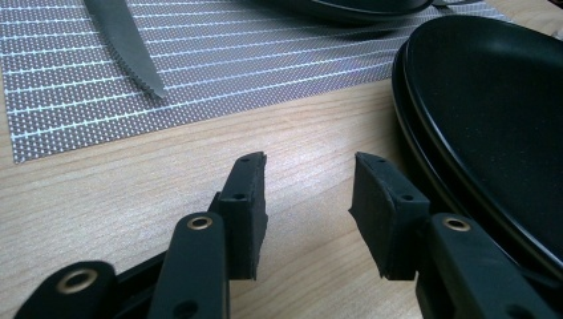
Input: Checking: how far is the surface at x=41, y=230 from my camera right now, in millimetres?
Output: About 94 millimeters.
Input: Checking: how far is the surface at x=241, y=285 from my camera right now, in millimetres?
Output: About 99 millimeters.
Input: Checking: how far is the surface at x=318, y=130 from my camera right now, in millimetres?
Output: About 151 millimeters.
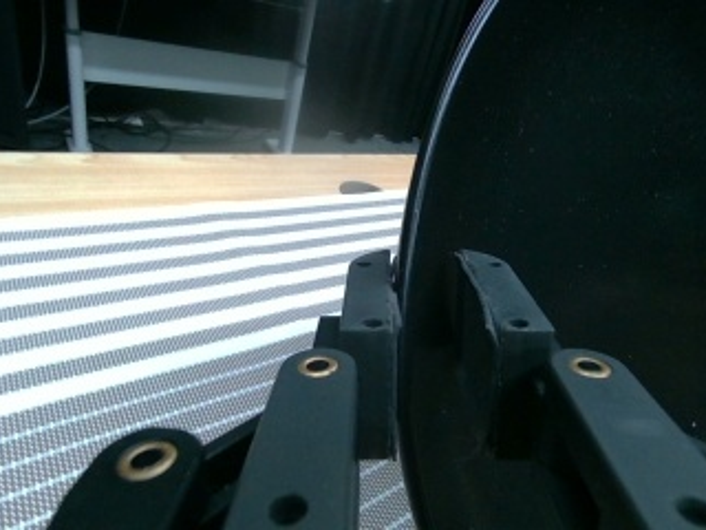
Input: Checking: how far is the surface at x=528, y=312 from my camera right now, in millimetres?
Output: About 78 millimeters.
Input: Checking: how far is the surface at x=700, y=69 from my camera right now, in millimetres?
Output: About 162 millimeters.
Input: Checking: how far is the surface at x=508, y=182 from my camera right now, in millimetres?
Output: About 132 millimeters.
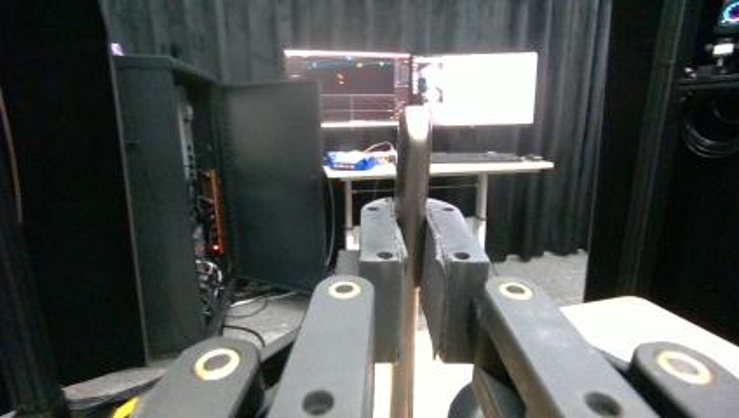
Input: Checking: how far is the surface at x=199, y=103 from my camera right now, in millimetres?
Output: About 1737 millimeters.
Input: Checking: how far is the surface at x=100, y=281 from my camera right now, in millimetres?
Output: About 1167 millimeters.
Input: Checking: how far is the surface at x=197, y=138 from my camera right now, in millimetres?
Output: About 1772 millimeters.
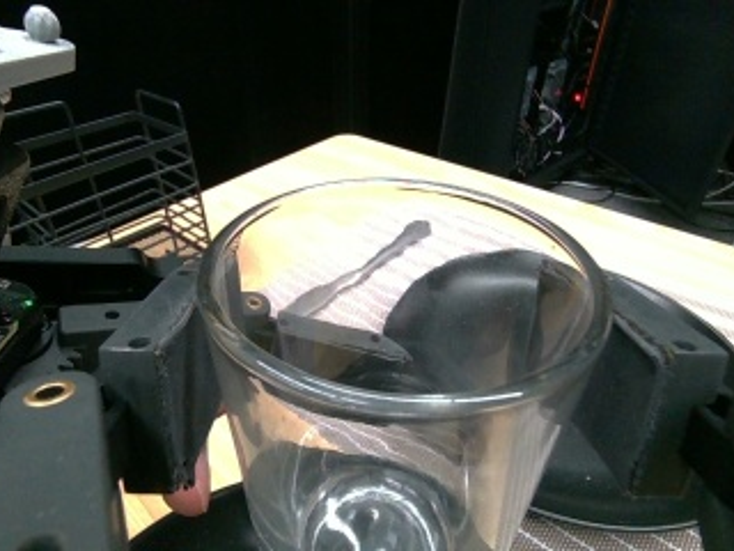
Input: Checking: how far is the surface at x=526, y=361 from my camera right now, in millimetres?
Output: About 101 millimeters.
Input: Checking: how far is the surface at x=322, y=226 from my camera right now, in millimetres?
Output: About 115 millimeters.
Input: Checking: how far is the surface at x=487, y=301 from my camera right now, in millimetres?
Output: About 112 millimeters.
